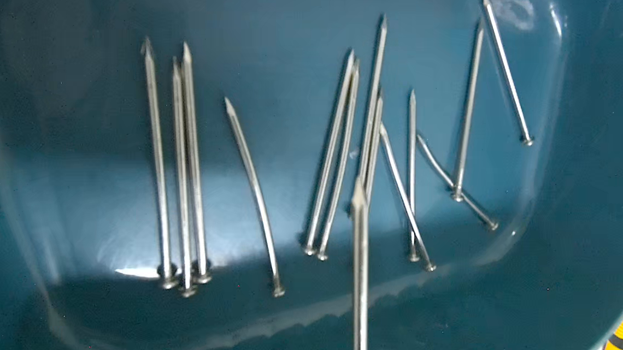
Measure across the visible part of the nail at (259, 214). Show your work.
Actual size ~ 7.3 cm
Edges: (232, 103), (280, 295)
Size in the image = sqrt((280 - 232)**2 + (295 - 103)**2) = 198 px
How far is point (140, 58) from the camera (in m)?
0.104
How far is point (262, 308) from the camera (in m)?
0.150
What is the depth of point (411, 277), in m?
0.183
